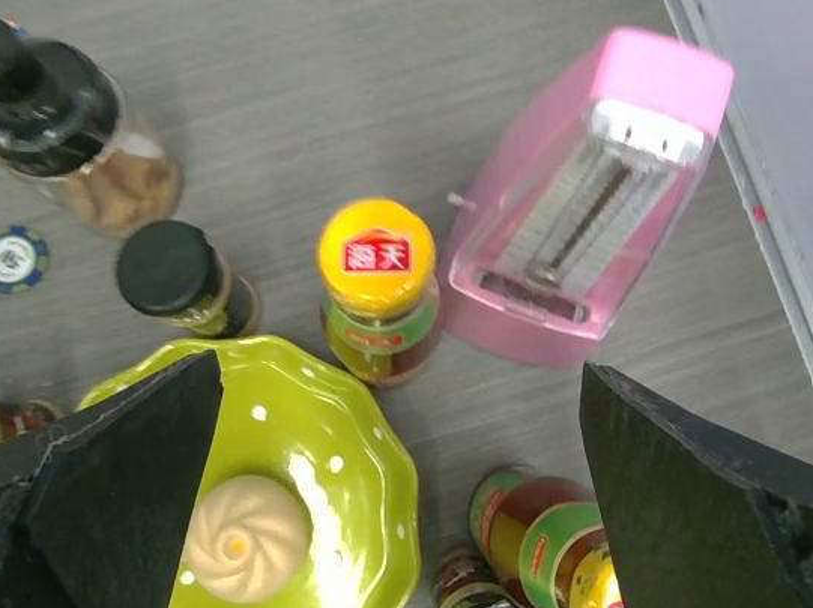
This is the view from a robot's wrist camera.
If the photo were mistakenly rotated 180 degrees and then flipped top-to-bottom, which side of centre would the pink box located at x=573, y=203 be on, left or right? left
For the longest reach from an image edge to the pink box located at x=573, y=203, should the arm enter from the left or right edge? left
